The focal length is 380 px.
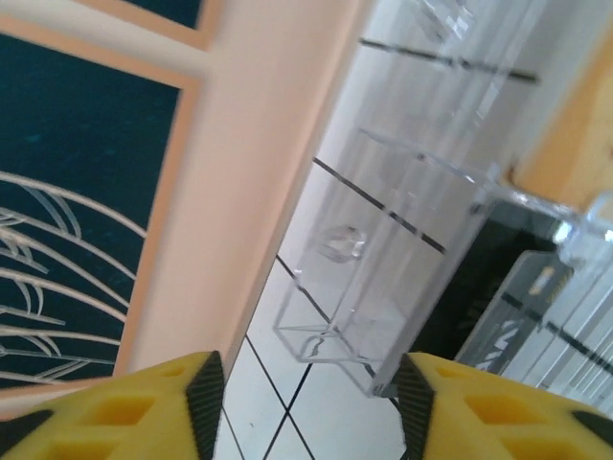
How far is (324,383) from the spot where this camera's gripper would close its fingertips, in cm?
21.8

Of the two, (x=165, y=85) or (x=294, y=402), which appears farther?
(x=294, y=402)

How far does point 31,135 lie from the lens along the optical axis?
25.9cm

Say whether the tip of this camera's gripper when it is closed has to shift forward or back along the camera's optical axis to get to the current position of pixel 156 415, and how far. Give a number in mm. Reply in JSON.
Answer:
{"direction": "back", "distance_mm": 30}

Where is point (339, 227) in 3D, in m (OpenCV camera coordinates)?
(0.027, -0.004, 0.296)

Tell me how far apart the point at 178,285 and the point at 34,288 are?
11.8 centimetres

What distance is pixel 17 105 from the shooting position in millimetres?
247

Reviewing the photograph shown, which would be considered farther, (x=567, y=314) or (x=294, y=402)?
(x=294, y=402)

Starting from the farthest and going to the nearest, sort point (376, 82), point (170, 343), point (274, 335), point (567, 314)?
1. point (170, 343)
2. point (274, 335)
3. point (376, 82)
4. point (567, 314)

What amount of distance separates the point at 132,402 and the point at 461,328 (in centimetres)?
11.4

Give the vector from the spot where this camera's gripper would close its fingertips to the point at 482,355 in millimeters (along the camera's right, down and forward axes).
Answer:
(63, 11, 43)

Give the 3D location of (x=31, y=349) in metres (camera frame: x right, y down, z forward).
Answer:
(-0.248, 0.106, 0.339)

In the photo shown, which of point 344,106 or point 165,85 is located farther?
point 344,106

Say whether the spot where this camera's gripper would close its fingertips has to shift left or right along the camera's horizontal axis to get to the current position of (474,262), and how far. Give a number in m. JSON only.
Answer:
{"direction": "right", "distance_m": 0.057}

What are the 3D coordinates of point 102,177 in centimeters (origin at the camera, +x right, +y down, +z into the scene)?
(-15.8, -4.3, 29.5)

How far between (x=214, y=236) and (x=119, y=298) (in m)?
0.106

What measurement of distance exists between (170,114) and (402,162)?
18.1 centimetres

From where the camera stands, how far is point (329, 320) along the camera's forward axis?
296 millimetres

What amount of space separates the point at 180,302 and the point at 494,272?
324mm

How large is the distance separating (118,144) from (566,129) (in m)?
0.284

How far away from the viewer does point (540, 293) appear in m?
0.133

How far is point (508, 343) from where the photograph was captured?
0.141 meters

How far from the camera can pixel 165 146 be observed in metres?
0.304

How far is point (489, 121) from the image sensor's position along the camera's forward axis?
202 mm

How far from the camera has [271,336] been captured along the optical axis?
35.9 cm

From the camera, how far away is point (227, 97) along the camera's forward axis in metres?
0.305

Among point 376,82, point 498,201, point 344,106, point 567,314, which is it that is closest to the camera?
point 498,201
